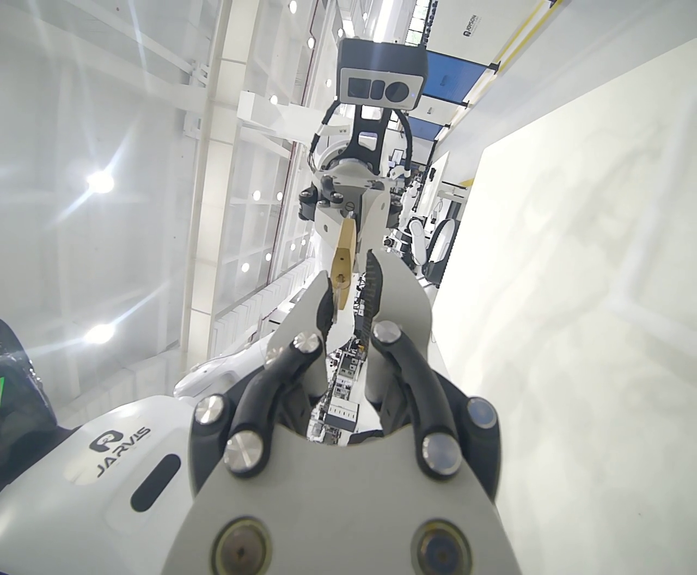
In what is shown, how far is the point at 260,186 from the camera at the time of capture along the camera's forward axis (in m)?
4.707

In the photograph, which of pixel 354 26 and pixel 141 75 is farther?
pixel 354 26

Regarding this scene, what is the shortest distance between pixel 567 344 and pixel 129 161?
3.739 metres

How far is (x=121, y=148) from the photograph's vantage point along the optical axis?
8.251 ft

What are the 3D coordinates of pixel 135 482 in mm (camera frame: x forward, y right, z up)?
(266, -239, -230)

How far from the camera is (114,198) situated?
2.606 metres

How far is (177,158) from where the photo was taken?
3154 mm

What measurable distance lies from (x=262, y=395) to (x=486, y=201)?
760 millimetres

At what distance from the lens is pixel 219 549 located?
0.044m

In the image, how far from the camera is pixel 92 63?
2019mm

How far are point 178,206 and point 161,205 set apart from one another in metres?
0.254

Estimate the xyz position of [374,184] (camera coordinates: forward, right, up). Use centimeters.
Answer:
(21.9, 2.1, 7.8)

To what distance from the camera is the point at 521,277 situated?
17.50 inches

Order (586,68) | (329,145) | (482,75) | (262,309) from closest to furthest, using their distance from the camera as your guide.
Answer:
(329,145)
(586,68)
(482,75)
(262,309)

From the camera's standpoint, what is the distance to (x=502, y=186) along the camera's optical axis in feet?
1.991

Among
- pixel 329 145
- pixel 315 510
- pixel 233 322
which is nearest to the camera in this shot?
pixel 315 510

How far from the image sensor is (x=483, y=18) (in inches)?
107.45

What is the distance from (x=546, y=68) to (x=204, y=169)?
377.2 centimetres

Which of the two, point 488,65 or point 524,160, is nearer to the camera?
point 524,160

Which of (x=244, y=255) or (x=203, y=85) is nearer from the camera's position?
(x=203, y=85)

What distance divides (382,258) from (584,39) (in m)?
2.639

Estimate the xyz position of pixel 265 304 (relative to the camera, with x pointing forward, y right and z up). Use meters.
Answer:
(5.642, -1.808, -0.592)

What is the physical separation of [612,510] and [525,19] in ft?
13.619
